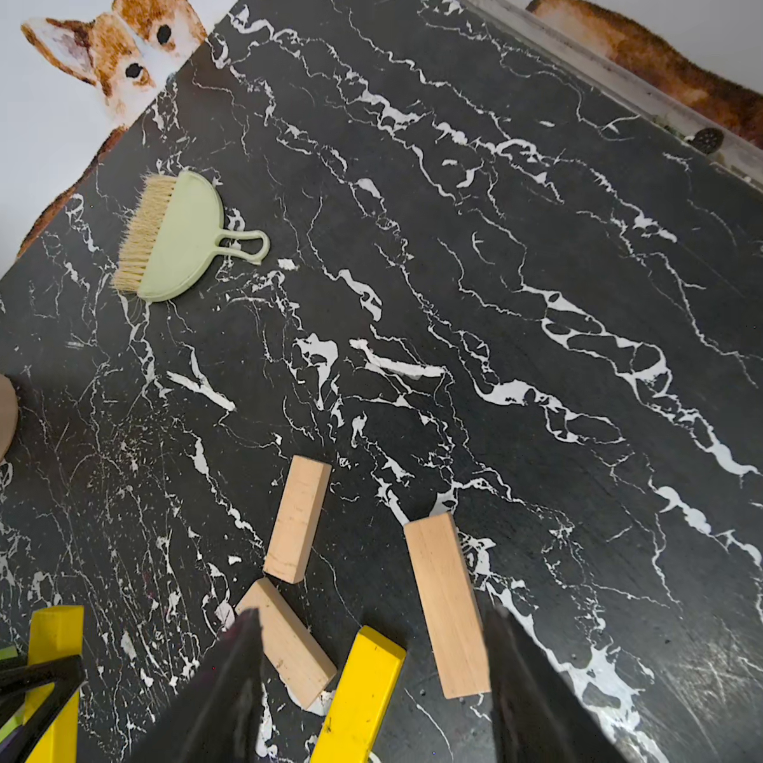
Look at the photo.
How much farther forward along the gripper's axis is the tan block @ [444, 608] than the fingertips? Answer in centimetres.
10.5
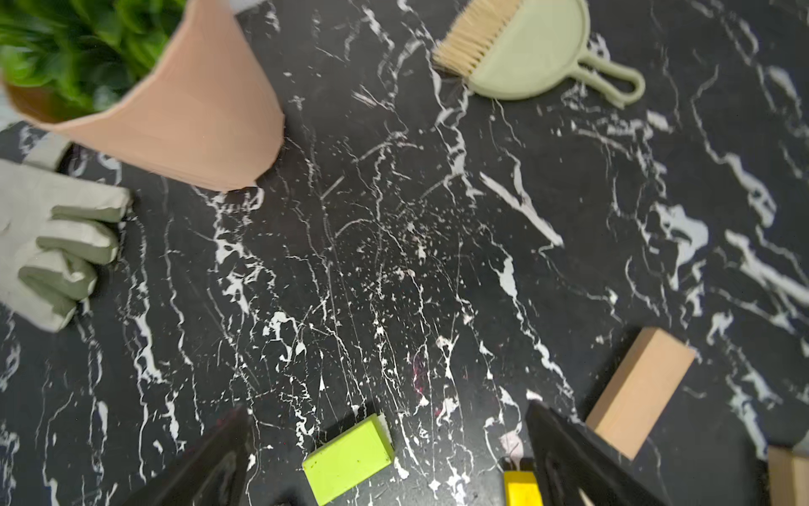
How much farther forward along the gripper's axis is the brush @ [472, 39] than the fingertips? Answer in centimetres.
23.5
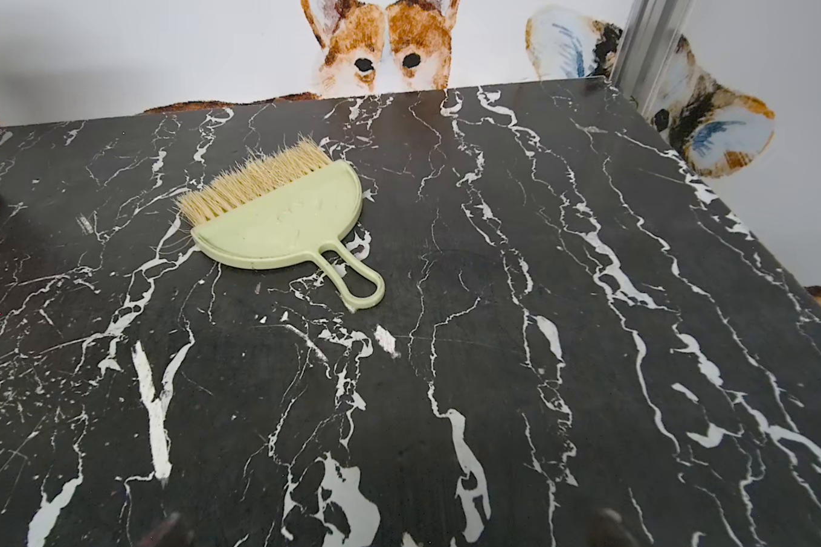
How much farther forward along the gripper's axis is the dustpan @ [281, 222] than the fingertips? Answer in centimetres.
19.9
